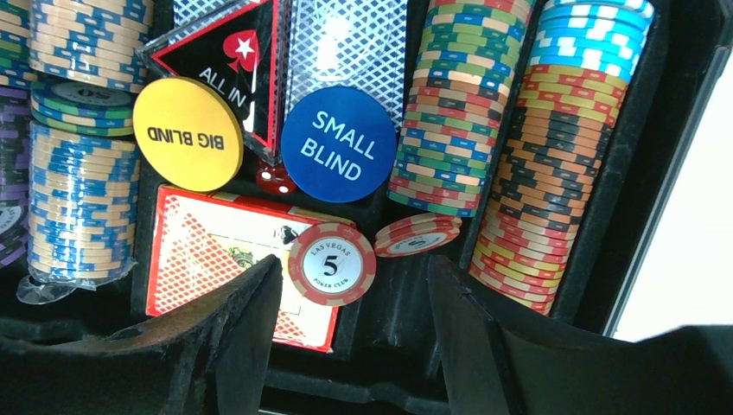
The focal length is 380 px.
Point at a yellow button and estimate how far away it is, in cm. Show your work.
Position in the image: (184, 120)
Endpoints: (144, 89), (232, 177)
Size in the image = √((232 - 144)² + (177 - 89)²) = 124 px
Real size ≈ 4.8 cm
Depth = focal length · real size / size in the image = 380 · 4.8 / 124 = 14.7 cm
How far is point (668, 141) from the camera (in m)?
0.142
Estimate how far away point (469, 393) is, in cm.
9.5
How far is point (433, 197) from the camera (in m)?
0.147
